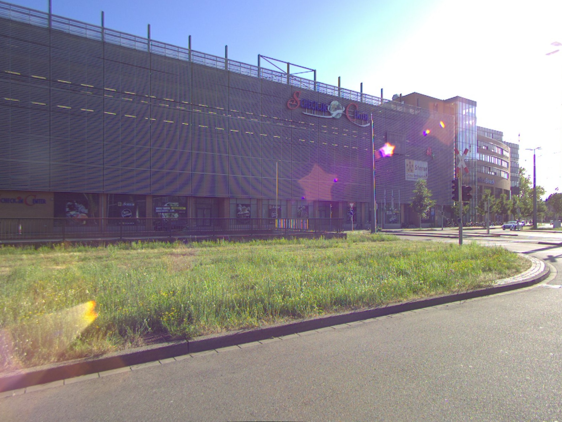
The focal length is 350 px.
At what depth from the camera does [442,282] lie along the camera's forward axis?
25.2 feet

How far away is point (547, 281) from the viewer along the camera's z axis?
8.83 meters

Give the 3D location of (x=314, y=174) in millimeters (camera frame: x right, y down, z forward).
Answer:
(5407, -5827, 57293)

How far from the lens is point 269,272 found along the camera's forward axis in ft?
27.6

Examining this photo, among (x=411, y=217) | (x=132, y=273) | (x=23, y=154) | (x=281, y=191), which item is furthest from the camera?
(x=411, y=217)

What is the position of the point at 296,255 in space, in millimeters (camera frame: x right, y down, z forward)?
(524, 1466, 11817)

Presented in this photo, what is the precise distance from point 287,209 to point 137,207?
22543 millimetres

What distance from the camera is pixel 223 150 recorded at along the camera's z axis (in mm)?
48338

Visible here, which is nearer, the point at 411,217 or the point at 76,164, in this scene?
the point at 76,164

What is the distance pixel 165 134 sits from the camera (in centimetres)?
4445

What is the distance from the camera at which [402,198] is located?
226 ft

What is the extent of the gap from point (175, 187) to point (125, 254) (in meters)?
33.2

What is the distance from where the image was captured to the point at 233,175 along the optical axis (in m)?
49.5

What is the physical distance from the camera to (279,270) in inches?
345

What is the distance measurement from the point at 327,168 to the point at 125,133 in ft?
105

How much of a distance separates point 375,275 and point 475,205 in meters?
75.4

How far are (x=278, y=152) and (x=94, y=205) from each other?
1053 inches

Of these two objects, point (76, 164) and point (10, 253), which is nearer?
point (10, 253)

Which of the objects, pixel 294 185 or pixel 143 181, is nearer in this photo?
pixel 143 181

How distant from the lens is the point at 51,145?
3720 cm

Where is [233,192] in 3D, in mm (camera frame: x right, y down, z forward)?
(-6874, -2577, 49111)

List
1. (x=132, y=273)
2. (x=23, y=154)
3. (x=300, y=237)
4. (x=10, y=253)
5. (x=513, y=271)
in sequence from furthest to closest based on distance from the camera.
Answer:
(x=23, y=154), (x=300, y=237), (x=10, y=253), (x=513, y=271), (x=132, y=273)

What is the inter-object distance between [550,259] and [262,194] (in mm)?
41004
